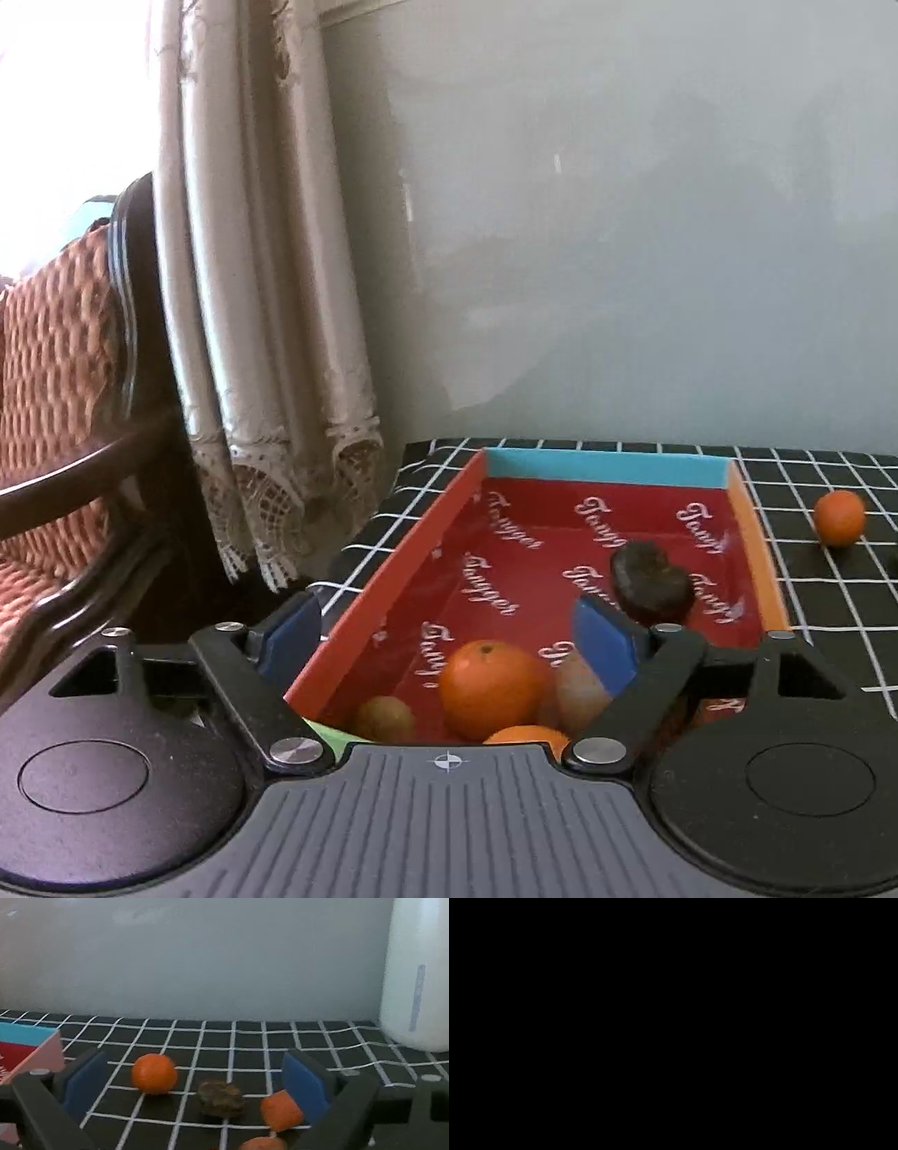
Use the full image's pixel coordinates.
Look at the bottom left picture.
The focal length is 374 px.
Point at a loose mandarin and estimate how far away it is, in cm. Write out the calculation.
Position in the image: (153, 1073)
Edge pixels: (130, 1074), (178, 1074)
Size in the image = 178 - 130 = 48 px
Physical size: about 4.2 cm
Distance from the camera = focal length * physical size / size in the image = 374 * 4.2 / 48 = 32.7 cm
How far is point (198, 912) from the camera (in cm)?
49.6
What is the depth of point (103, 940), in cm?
52.4
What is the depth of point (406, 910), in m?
0.37
